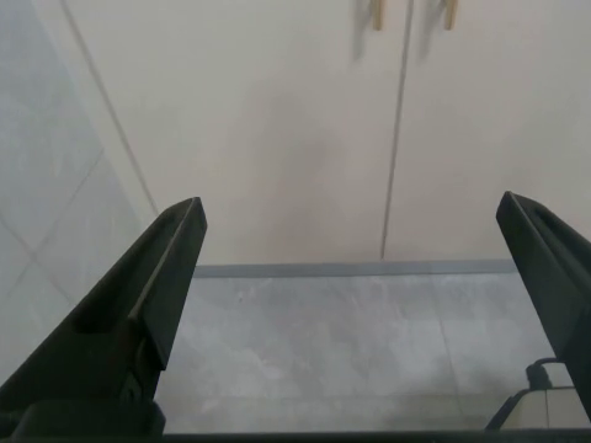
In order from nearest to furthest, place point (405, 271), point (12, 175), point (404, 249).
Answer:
point (12, 175)
point (404, 249)
point (405, 271)

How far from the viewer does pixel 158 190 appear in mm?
655

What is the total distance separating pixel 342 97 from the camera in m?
0.539

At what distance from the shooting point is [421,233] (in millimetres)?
720

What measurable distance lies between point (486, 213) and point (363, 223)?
215 mm

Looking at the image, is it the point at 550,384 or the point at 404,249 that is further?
the point at 404,249

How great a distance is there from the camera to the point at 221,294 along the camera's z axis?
86.6cm

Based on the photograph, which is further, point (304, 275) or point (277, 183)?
point (304, 275)

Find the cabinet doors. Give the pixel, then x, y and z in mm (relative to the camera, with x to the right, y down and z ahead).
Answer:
(301, 123), at (9, -137, 568)

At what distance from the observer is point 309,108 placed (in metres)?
0.551

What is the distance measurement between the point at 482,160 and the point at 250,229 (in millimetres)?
397

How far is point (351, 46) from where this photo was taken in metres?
0.490

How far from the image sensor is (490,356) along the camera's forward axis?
729mm

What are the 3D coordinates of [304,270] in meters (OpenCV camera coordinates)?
(0.021, 0.105, 0.881)

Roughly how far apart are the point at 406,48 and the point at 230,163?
11.54 inches

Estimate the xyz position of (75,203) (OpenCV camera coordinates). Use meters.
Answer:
(-0.286, -0.023, 0.548)

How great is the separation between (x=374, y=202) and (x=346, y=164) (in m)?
0.095

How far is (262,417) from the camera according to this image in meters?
0.688
